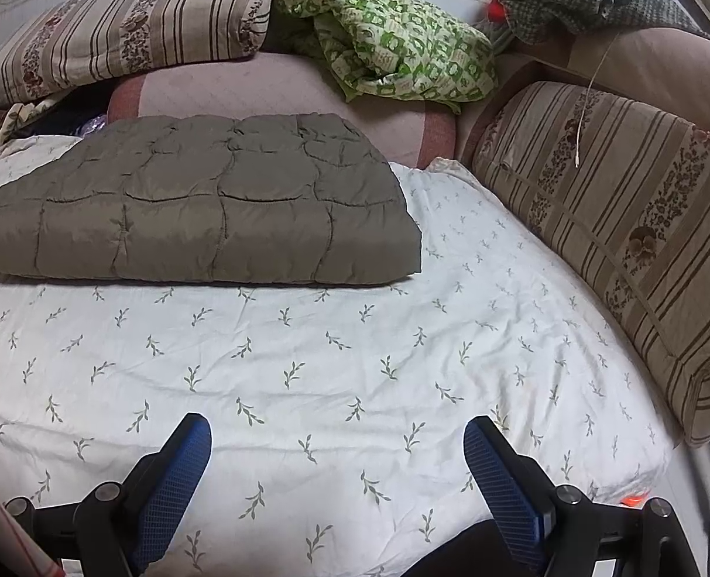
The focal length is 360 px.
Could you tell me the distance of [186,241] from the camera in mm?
294

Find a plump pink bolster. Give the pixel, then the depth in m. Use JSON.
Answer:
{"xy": [285, 90], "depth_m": 0.662}

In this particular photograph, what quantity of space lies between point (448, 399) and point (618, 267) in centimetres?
36.2

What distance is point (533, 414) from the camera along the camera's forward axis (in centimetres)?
27.0

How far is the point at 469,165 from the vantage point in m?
0.822

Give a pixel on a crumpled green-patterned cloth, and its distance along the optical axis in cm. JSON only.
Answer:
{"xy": [396, 38], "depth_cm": 55.4}

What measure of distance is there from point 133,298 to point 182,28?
601 millimetres

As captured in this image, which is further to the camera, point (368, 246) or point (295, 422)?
point (368, 246)

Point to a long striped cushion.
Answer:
(648,231)

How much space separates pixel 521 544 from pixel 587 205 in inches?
23.01

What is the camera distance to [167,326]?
0.283 metres

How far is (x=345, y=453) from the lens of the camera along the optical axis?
226 mm

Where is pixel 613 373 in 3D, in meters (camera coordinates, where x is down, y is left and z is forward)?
(0.091, -0.303, 0.333)

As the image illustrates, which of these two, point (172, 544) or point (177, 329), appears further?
point (177, 329)

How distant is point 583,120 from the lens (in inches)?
20.07

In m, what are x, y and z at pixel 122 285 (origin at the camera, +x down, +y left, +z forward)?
(-0.007, 0.235, 0.311)

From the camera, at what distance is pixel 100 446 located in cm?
17.9

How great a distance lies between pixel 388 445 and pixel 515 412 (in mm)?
117

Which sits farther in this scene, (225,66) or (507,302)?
(225,66)

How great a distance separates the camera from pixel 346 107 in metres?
0.696
